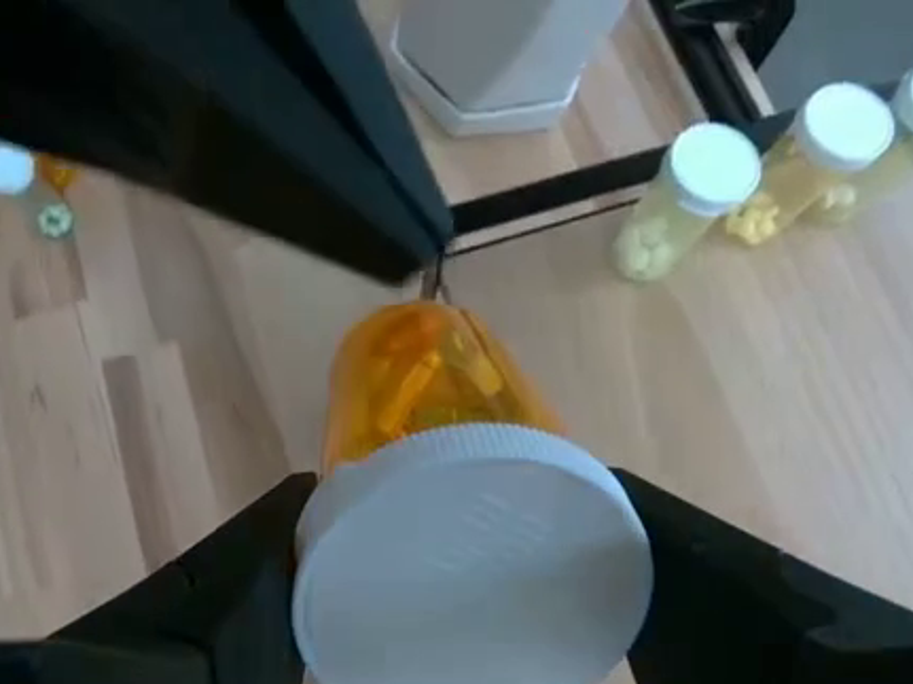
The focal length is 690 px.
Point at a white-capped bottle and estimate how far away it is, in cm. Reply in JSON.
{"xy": [7, 170], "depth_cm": 35.6}
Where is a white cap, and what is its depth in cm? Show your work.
Location: (477, 570)
Opposite edges: (297, 581), (651, 581)
Span in pixels = 651 − 297 = 354 px
True span ≈ 4.3 cm
Depth = focal length × true span ÷ span in pixels = 690 × 4.3 ÷ 354 = 8.4 cm
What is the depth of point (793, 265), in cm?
25.4
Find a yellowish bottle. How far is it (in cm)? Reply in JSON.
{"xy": [839, 136], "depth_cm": 20.1}
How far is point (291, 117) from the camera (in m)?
0.084
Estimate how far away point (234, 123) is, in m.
0.081
